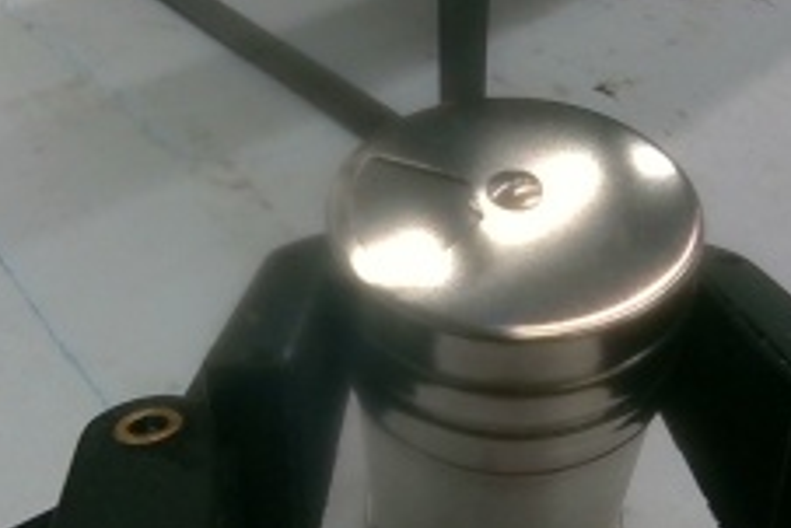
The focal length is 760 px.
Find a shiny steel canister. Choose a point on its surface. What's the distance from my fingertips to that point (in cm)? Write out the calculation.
Where the fingertips would meet: at (492, 320), depth ≈ 11.4 cm
Shiny steel canister: at (516, 211), depth ≈ 6.9 cm
Ahead = object depth − fingertip depth = 6.9 − 11.4 = -4.5 cm
Right of the fingertips ≈ -0.2 cm
Down from the fingertips ≈ -1.3 cm
Distance = √(ahead² + right² + down²) = √((-4.5)² + (-0.2)² + (-1.3)²) = 4.7 cm
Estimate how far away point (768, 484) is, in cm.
7.4
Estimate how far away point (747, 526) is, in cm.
7.9
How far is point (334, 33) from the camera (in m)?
0.265
